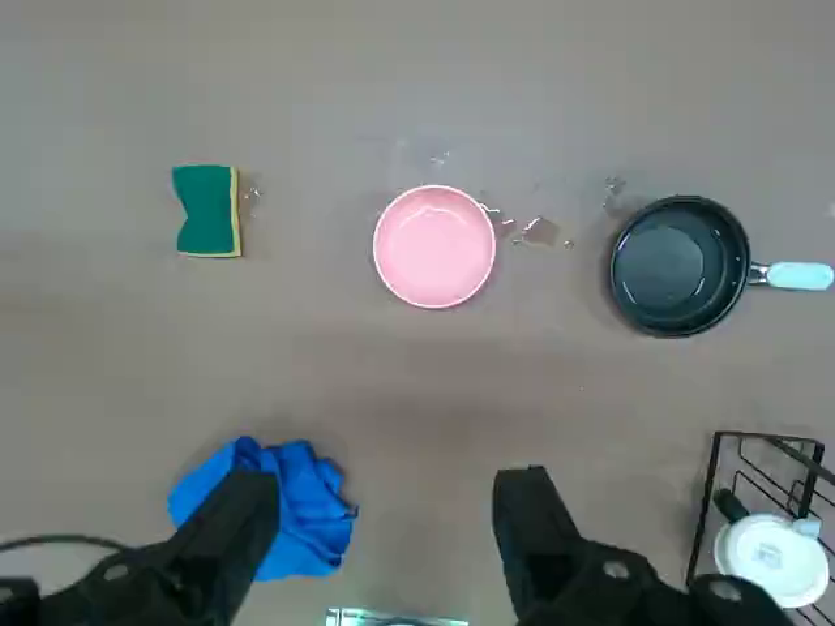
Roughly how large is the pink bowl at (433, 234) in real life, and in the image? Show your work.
Actual span ≈ 13.7 cm
Edges: (434, 185), (434, 308)
Span in pixels = 308 - 185 = 123 px
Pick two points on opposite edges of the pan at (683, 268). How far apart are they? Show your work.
Actual span ≈ 14.0 cm
Edges: (693, 196), (731, 309)
Span in pixels = √((731 - 693)² + (309 - 196)²) = 119 px
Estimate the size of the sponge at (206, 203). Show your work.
Actual span ≈ 10.5 cm
Edges: (204, 165), (209, 256)
Span in pixels = √((209 - 204)² + (256 - 165)²) = 91 px
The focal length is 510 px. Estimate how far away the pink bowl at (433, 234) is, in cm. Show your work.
Depth = focal length × actual span / span in pixels = 510 × 13.7 / 123 = 56.8 cm
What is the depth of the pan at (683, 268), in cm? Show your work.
Depth = focal length × actual span / span in pixels = 510 × 14.0 / 119 = 60.0 cm
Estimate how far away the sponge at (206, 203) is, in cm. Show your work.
Depth = focal length × actual span / span in pixels = 510 × 10.5 / 91 = 58.8 cm
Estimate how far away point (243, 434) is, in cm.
65.7
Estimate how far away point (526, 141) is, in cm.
58.4
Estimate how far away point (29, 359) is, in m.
0.648
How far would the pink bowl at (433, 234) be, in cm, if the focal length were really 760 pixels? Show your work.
Depth = focal length × actual span / span in pixels = 760 × 13.7 / 123 = 84.7 cm
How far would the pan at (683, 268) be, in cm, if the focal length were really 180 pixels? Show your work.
Depth = focal length × actual span / span in pixels = 180 × 14.0 / 119 = 21.2 cm
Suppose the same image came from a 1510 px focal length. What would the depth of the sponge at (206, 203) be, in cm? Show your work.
Depth = focal length × actual span / span in pixels = 1510 × 10.5 / 91 = 174.2 cm
